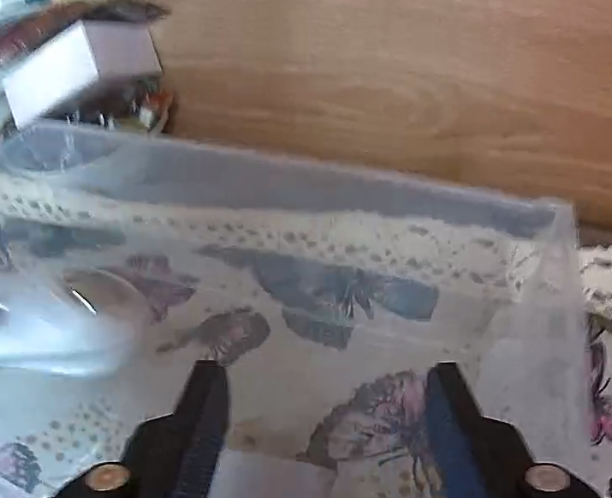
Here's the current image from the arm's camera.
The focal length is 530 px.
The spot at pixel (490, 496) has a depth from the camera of 0.069 metres.
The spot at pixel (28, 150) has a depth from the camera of 0.240 metres.
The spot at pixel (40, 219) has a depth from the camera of 0.275 metres.
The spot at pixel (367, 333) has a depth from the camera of 0.234 metres.
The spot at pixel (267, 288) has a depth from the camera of 0.254 metres.
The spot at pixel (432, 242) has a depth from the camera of 0.256 metres.
